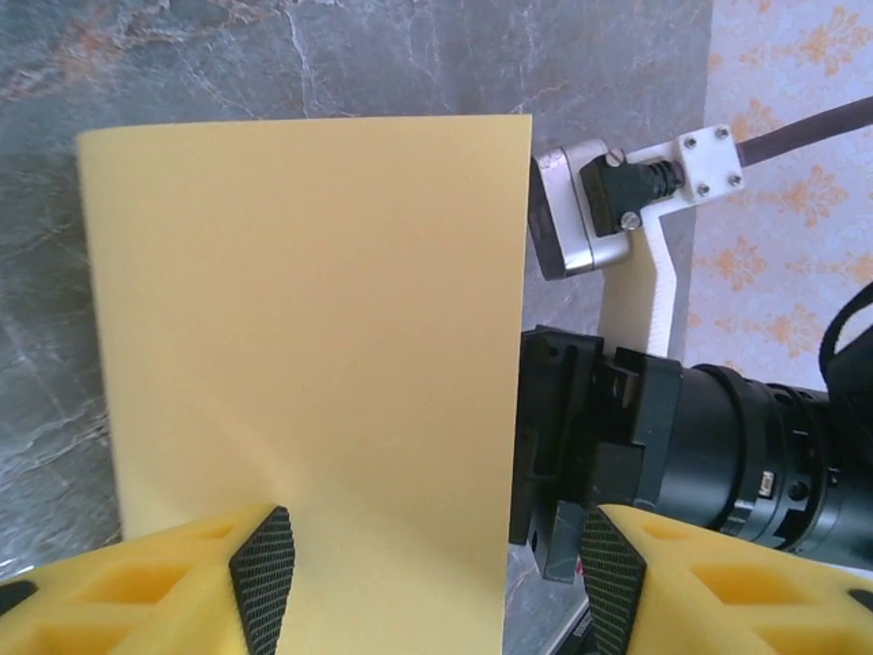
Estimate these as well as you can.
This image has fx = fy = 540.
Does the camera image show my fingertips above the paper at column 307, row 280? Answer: no
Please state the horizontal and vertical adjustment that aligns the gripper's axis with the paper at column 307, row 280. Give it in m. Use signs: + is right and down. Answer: [-0.023, -0.038]
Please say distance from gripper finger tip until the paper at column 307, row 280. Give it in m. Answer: 0.049
